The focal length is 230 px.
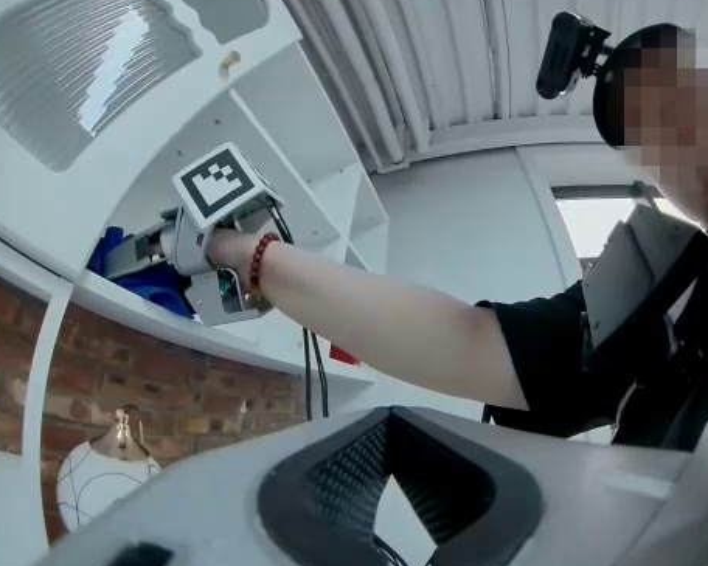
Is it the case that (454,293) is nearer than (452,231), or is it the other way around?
(454,293)

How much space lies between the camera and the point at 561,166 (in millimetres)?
1192

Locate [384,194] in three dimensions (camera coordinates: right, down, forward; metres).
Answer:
(0.204, -0.626, 1.592)

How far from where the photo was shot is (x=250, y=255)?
22.6 centimetres

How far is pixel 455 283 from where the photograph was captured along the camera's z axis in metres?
1.068

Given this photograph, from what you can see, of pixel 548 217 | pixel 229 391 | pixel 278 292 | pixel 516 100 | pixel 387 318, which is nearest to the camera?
pixel 387 318

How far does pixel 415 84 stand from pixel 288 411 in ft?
6.382

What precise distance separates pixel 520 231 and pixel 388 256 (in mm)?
732

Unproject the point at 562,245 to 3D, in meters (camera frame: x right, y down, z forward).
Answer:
(1.009, -0.200, 0.884)

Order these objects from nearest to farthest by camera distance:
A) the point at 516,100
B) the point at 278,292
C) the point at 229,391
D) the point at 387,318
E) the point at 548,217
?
the point at 387,318 → the point at 278,292 → the point at 229,391 → the point at 548,217 → the point at 516,100

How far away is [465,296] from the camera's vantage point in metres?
1.016

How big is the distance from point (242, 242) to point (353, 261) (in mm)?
471

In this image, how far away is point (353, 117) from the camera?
3.838 ft

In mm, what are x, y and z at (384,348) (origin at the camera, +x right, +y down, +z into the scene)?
(27, 59, 205)

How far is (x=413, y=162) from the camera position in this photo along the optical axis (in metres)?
1.637

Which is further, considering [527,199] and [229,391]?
[527,199]

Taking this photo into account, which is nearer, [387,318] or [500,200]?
[387,318]

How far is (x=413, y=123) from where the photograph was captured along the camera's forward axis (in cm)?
112.6

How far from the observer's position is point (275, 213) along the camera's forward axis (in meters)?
0.246

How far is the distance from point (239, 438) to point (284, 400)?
206mm

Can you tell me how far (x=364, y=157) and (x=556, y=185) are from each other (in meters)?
1.462

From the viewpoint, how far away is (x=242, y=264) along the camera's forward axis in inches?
8.84

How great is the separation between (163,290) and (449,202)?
4.728ft
